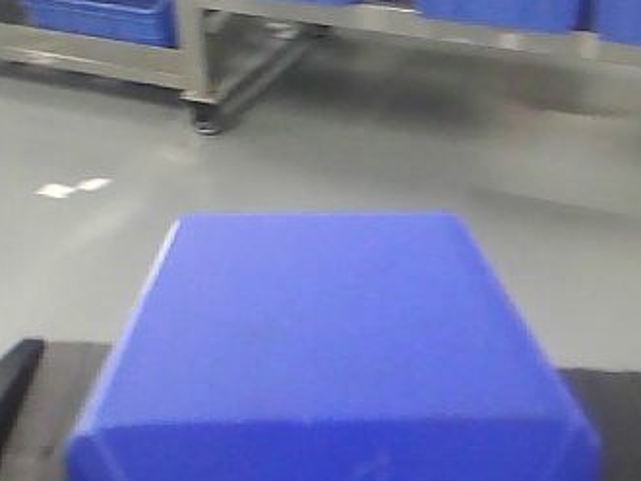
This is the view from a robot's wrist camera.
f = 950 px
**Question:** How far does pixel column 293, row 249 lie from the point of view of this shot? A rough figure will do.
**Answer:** 11 centimetres

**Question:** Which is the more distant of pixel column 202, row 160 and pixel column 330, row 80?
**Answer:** pixel column 330, row 80

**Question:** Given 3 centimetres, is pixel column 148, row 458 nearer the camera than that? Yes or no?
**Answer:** no

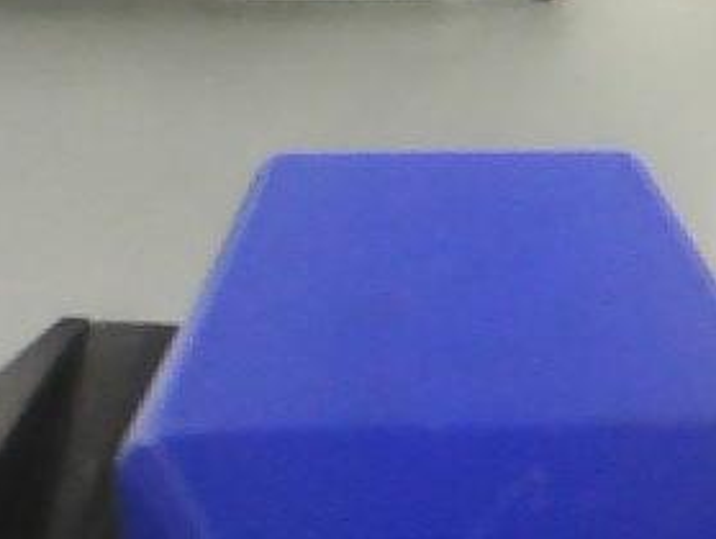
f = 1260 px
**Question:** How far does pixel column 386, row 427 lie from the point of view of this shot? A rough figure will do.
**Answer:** 8 centimetres

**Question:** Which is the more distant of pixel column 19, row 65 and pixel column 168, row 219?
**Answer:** pixel column 19, row 65

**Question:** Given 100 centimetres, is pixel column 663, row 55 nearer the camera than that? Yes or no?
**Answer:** no

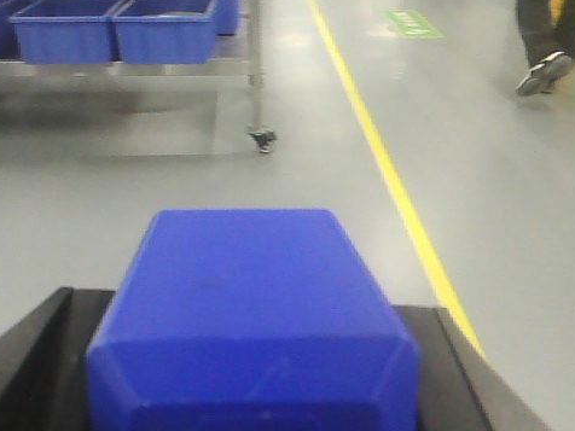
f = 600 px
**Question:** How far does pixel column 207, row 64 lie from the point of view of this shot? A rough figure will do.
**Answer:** 221 centimetres

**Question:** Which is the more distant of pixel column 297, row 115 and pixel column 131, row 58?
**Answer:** pixel column 297, row 115

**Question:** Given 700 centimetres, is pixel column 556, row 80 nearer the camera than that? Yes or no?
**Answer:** yes

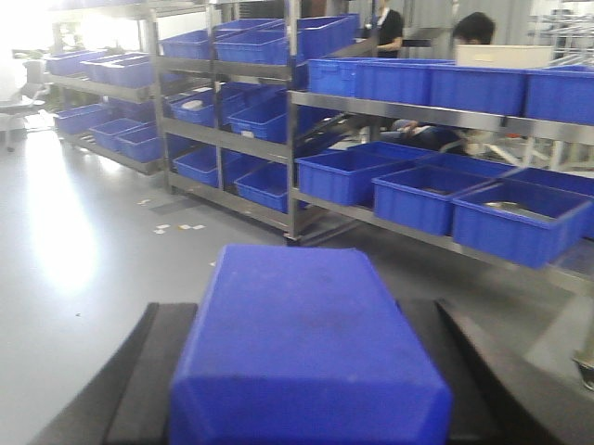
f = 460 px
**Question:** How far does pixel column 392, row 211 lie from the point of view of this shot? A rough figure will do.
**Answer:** 185 centimetres

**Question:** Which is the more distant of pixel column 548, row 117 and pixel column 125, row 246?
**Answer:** pixel column 125, row 246

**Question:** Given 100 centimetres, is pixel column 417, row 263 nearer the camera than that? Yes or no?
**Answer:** no

